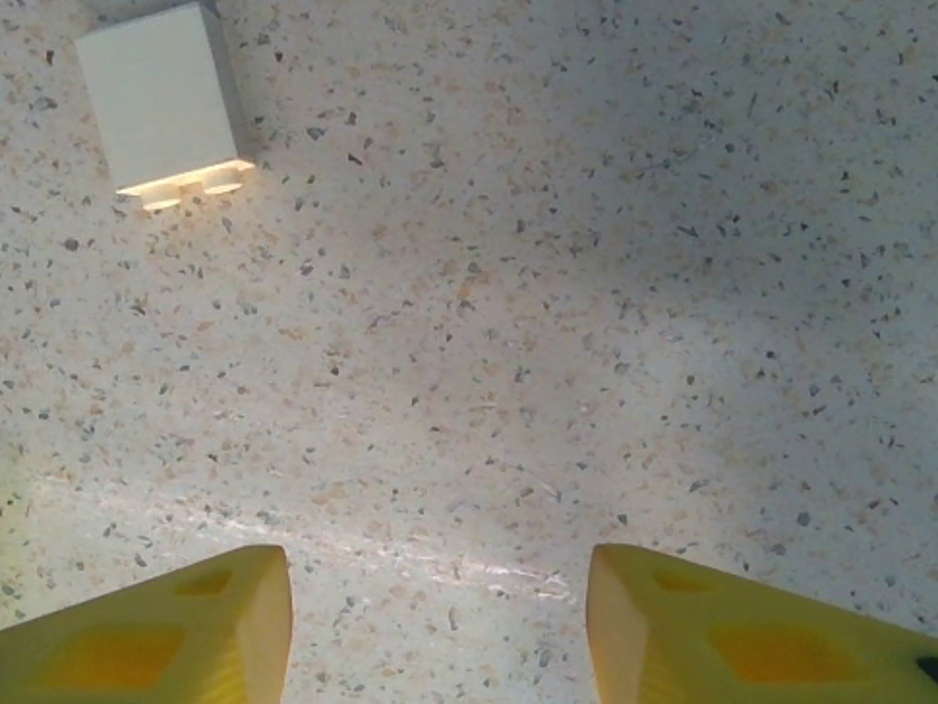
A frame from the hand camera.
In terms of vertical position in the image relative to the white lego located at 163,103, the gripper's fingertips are further down.
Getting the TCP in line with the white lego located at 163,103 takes 6 cm left and 4 cm up.
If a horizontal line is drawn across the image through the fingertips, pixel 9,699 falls below it.
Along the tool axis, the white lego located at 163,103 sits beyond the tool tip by 11 cm.
